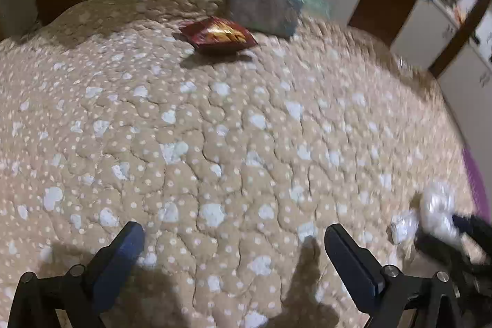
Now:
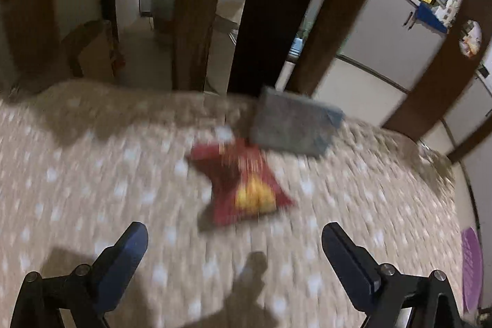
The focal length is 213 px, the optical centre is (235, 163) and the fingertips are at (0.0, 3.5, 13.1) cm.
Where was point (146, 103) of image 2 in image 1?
[143, 4]
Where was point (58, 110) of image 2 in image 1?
[69, 27]
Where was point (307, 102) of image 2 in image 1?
out of view
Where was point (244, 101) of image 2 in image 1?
out of view
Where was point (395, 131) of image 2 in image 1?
[362, 30]
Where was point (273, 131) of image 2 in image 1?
[244, 14]
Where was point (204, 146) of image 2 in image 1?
[189, 24]
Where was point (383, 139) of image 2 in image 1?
[352, 36]
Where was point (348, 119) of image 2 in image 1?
[313, 16]
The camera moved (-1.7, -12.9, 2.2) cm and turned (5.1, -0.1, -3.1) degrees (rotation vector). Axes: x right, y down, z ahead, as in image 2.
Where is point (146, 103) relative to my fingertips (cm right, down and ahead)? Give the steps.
In image 1: (143, 4)
Lens distortion: too large to triangulate
Depth ≈ 19.1 cm
Right of the camera ≈ -8.7 cm
Down from the camera ≈ -5.9 cm
Offset = (right, down, depth) − fingertips = (-8.7, -5.9, 19.1) − (0.0, 3.5, 13.1) = (-8.7, -9.4, 6.0) cm
Between the fingers? no
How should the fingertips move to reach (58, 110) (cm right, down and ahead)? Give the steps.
In image 1: (69, 27)
Lens distortion: too large to triangulate
Depth ≈ 18.4 cm
Right of the camera ≈ -21.2 cm
Down from the camera ≈ -6.3 cm
Offset = (right, down, depth) − fingertips = (-21.2, -6.3, 18.4) − (0.0, 3.5, 13.1) = (-21.2, -9.8, 5.3) cm
Between the fingers? no
